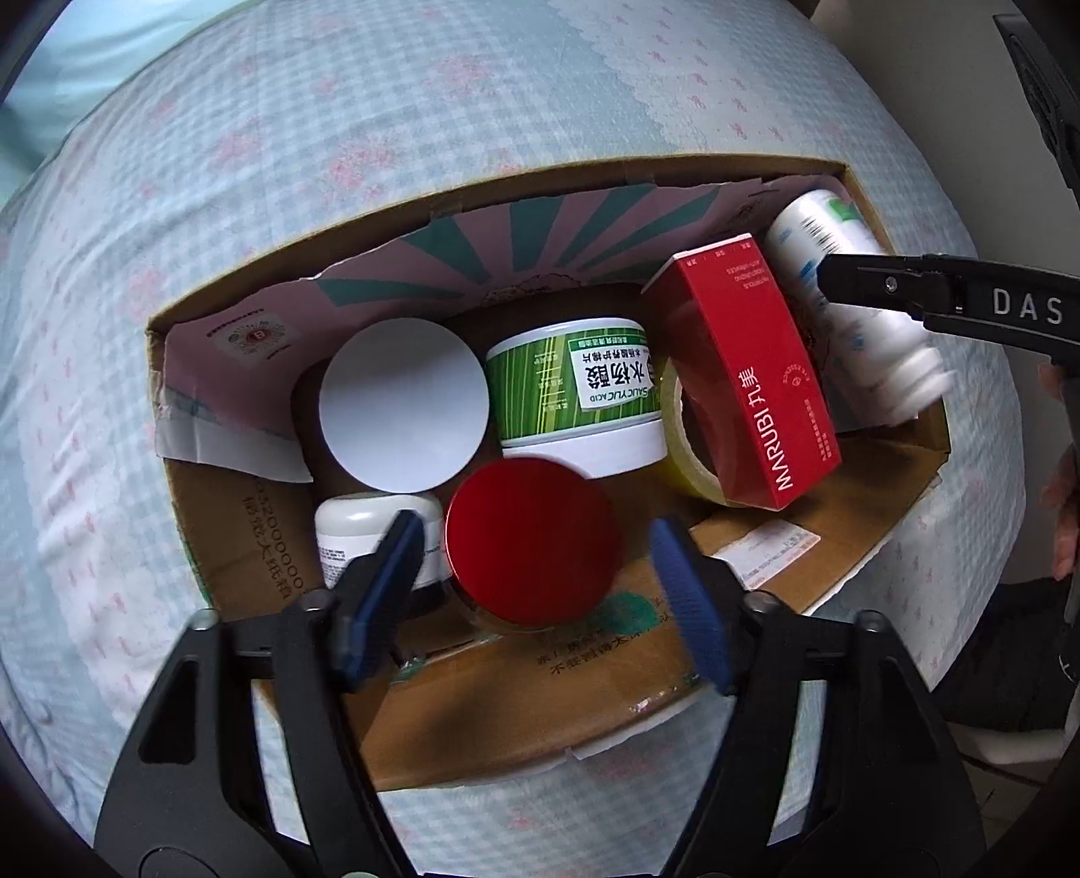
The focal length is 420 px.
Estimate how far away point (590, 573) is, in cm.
12.2
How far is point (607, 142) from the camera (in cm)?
22.4
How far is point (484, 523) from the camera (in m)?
0.119
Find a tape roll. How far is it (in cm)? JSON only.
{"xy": [680, 467], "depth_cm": 17.3}
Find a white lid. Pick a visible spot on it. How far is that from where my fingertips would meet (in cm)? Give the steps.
Where the fingertips would meet: pixel (539, 522), depth ≈ 13.1 cm
White lid: pixel (403, 398), depth ≈ 15.3 cm
Ahead = object depth − fingertip depth = 15.3 − 13.1 = 2.2 cm
Right of the fingertips ≈ -5.2 cm
Down from the fingertips ≈ -4.1 cm
Distance = √(ahead² + right² + down²) = √(2.2² + (-5.2)² + (-4.1)²) = 7.0 cm
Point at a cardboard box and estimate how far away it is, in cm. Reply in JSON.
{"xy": [717, 312], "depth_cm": 13.8}
